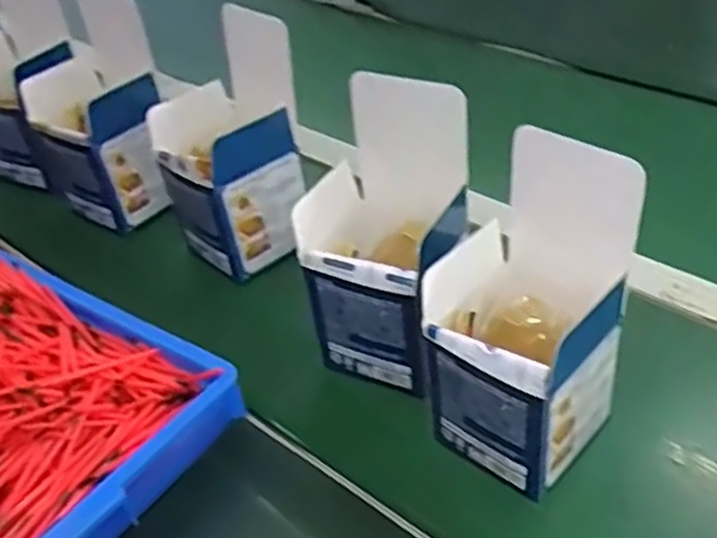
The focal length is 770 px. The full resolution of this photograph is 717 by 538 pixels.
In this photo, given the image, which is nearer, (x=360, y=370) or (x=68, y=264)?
(x=360, y=370)

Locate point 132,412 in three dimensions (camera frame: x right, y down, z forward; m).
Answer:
(-0.138, 0.089, 0.485)

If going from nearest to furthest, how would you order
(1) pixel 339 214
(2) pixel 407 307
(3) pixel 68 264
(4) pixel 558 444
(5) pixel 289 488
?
(4) pixel 558 444 < (2) pixel 407 307 < (1) pixel 339 214 < (5) pixel 289 488 < (3) pixel 68 264

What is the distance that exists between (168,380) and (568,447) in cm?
25.2

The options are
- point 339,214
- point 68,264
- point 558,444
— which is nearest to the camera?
point 558,444

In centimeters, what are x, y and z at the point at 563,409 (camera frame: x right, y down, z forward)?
(11.1, 7.6, 40.4)

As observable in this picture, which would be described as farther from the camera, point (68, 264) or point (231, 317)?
point (68, 264)

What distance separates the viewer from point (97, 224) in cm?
72.6

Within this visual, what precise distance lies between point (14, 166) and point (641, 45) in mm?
900

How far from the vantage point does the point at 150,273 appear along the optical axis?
0.70m

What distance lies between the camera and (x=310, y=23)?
1178 mm

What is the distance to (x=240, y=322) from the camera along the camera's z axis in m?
0.66

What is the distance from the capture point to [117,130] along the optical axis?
0.69 m

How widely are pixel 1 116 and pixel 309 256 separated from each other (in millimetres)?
421

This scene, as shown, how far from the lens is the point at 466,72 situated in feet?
3.90

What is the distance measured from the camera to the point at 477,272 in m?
0.44

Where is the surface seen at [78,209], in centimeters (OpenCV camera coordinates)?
(-25.4, -5.4, 73.3)

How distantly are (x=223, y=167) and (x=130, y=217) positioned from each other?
170mm

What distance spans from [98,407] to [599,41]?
978mm

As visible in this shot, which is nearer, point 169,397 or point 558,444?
point 558,444

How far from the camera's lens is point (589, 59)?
1.19 meters

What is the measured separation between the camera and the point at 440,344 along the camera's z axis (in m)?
0.42

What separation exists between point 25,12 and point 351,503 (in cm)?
58.8
